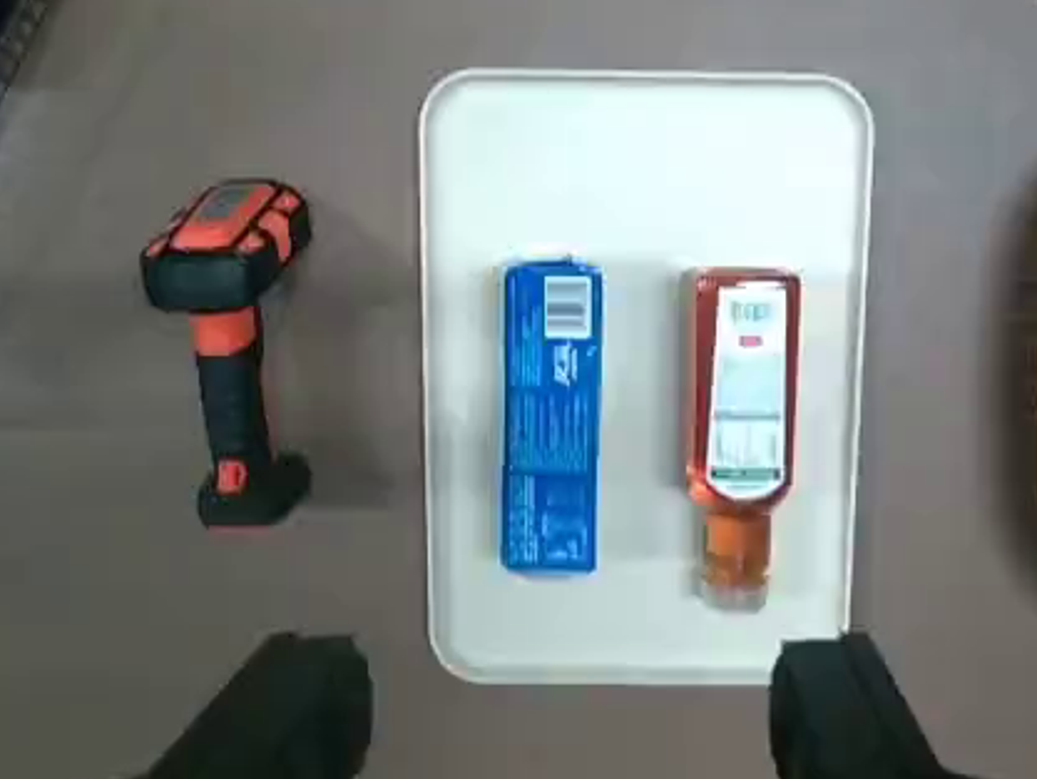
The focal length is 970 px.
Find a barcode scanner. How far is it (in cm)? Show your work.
Pixel: (227, 354)
Edges: (226, 180), (226, 526)
Apparent span = 526 - 180 = 346 px
Physical span ≈ 19.3 cm
Distance = focal length × physical span / apparent span = 970 × 19.3 / 346 = 54.1 cm
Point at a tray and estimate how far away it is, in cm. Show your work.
Pixel: (647, 120)
Edges: (639, 682), (647, 73)
Apparent span = √((647 - 639)² + (682 - 73)²) = 609 px
Physical span ≈ 37.8 cm
Distance = focal length × physical span / apparent span = 970 × 37.8 / 609 = 60.2 cm
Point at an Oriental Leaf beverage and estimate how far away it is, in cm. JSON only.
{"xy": [742, 419], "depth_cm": 52.7}
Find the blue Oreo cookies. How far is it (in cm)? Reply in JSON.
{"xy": [550, 414], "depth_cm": 53.2}
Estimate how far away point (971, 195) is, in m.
0.572
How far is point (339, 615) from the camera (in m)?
0.609
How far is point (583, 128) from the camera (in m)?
0.564
